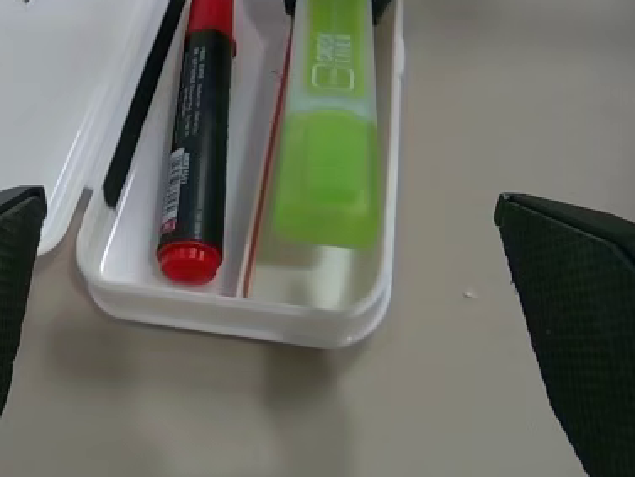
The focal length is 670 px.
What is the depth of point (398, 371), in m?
0.179
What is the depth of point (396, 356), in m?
0.181
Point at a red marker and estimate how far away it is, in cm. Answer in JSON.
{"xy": [196, 120], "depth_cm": 22.6}
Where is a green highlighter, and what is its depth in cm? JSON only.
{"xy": [334, 130], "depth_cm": 18.6}
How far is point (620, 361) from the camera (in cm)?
7.2
